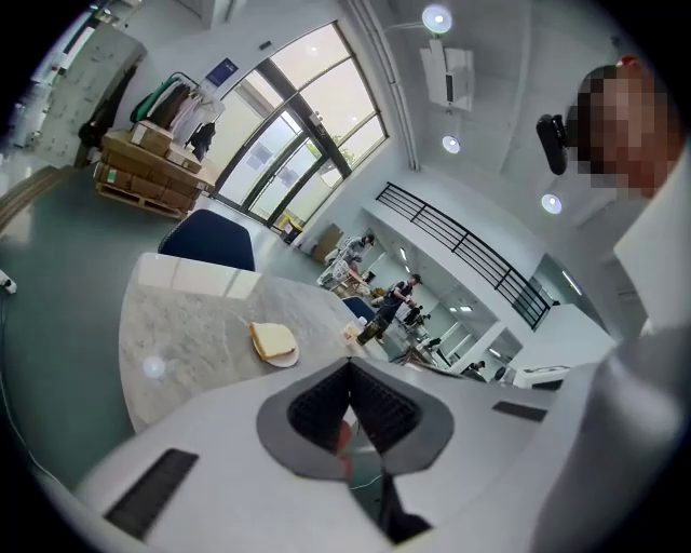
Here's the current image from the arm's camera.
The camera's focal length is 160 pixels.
depth of point x=410, y=230
Options: 6.6 m | 4.5 m
Answer: 4.5 m
depth of point x=231, y=335
Options: 0.1 m | 0.2 m | 0.4 m
Answer: 0.4 m
depth of point x=282, y=232
Options: 2.2 m | 4.2 m
Answer: 4.2 m
depth of point x=472, y=295
Options: 7.1 m | 3.6 m | 1.8 m | 0.9 m
Answer: 3.6 m
depth of point x=395, y=300
Options: 2.1 m | 1.4 m | 2.9 m | 1.0 m
Answer: 2.9 m
depth of point x=311, y=248
Options: 5.1 m | 17.8 m | 9.5 m
Answer: 5.1 m
